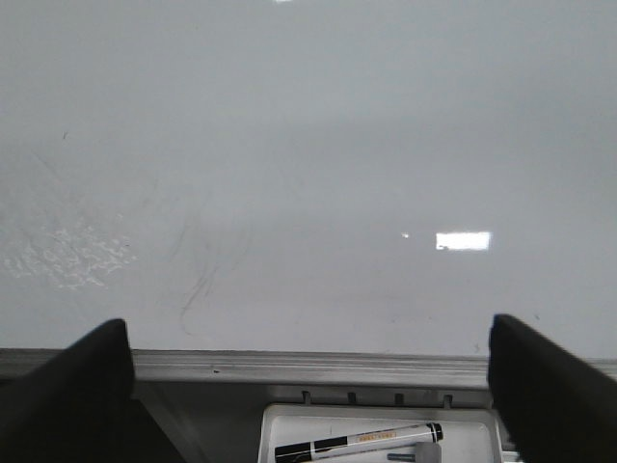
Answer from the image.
Would moving the gripper to the right take it away from the whiteboard located at (234, 176)?
A. Yes
B. No
A
Do the gripper's fingertips sit within 20 centimeters of the marker located at (406, 436), measured in a straight line?
A. No
B. Yes
A
In screen terms, is the marker located at (406, 436) up or down from the whiteboard located at (234, 176)?
A. up
B. down
B
